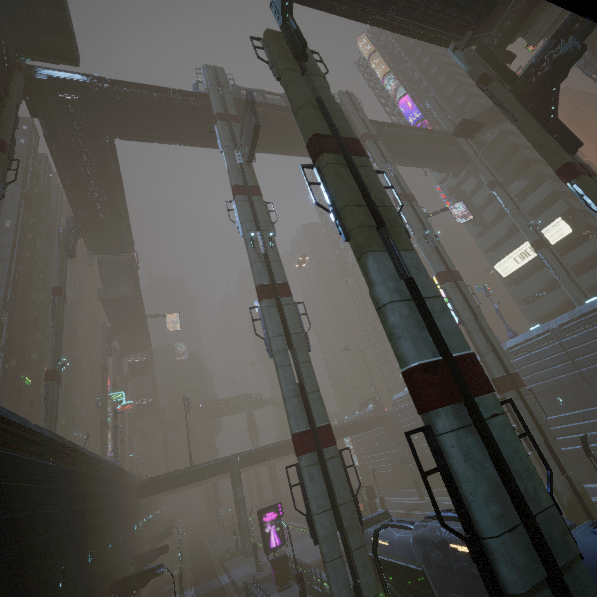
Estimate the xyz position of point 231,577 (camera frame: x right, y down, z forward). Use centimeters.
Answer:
(-723, 3021, 3516)

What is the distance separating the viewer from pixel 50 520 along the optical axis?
1422cm

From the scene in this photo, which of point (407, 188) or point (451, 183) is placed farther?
point (451, 183)

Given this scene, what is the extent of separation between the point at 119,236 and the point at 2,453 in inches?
1489

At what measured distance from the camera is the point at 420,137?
138 feet

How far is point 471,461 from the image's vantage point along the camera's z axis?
706 centimetres

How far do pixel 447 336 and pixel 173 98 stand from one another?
33454mm

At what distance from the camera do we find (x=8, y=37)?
22747mm

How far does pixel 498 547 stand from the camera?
251 inches

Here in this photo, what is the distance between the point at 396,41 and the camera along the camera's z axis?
5915cm

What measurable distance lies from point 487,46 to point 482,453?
27798 millimetres

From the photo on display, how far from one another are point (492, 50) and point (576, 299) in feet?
77.4

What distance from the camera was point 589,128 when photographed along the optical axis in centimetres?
6553

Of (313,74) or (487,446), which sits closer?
(487,446)

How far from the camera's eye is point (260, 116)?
3364cm

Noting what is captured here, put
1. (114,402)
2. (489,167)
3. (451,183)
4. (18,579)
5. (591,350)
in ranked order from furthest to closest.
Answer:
(114,402), (451,183), (489,167), (591,350), (18,579)

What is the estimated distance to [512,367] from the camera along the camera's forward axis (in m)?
23.3

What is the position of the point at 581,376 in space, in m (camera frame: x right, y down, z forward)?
(25.54, 6.99, 28.71)

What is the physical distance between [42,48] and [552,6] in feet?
134

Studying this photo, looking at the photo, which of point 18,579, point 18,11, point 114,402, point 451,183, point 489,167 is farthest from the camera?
point 114,402

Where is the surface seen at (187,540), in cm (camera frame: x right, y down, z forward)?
(-2536, 5532, 7424)

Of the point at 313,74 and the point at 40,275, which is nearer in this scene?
the point at 313,74

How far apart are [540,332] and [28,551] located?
40.2 metres
